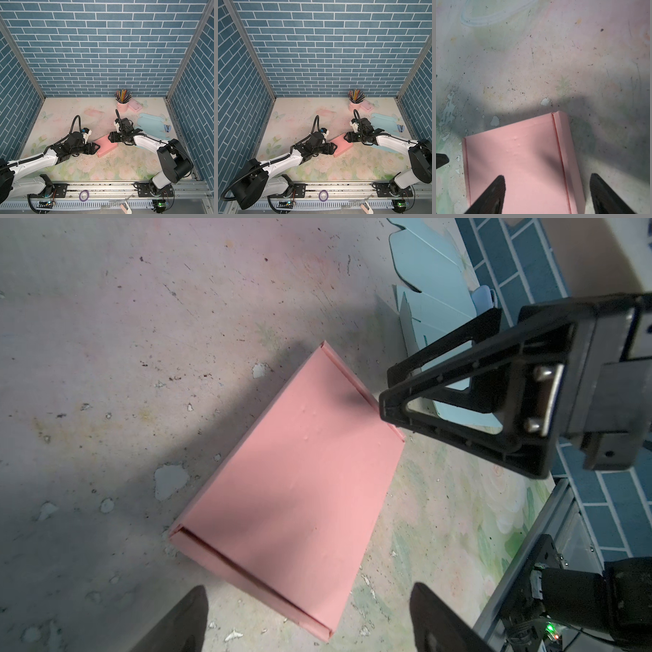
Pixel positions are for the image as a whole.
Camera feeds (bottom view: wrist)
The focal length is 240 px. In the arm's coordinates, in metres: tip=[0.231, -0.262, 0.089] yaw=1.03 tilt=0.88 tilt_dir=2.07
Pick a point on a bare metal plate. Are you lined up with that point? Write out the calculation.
Bare metal plate: at (552, 399)
Going straight down, the gripper lands at: (266, 579)
Gap right in the picture ~ 0.081 m
Gap up in the picture ~ 0.071 m
Picture right, in the arm's axes = (cos(yaw), sin(yaw)) = (cos(1.03), sin(1.03)) = (0.515, 0.857)
Picture up, in the arm's axes = (-sin(yaw), cos(yaw)) = (-0.857, 0.515)
Move = gap right * picture right + gap up * picture up = 0.081 * (0.515, 0.857) + 0.071 * (-0.857, 0.515) = (-0.019, 0.106) m
New position = tip + move = (0.231, -0.262) + (-0.019, 0.106) = (0.212, -0.156) m
Distance to move = sqrt((-0.019)**2 + 0.106**2) = 0.108 m
Lined up (within 0.02 m)? 0.108 >= 0.02, so no
